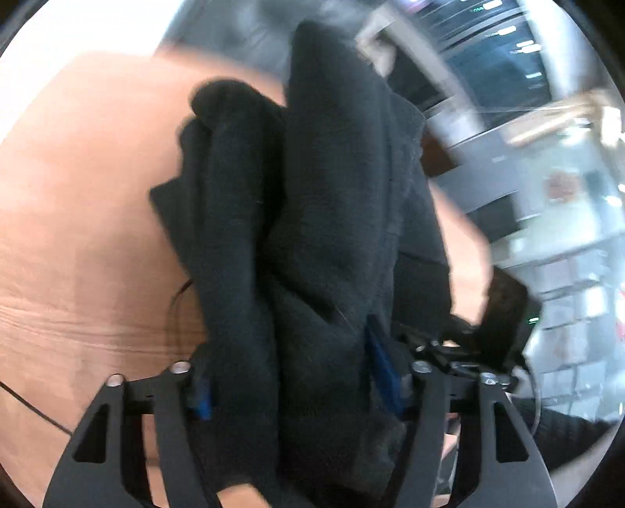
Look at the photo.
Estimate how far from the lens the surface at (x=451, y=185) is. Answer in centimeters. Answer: 171 centimeters
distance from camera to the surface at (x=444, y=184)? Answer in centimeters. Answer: 176 centimeters
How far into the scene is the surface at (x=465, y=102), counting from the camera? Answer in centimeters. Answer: 121 centimeters
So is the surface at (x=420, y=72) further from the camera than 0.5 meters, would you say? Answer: yes
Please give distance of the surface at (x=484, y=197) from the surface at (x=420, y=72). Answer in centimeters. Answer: 112 centimeters
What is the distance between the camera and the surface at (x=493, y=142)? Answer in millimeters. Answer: 1361 millimeters
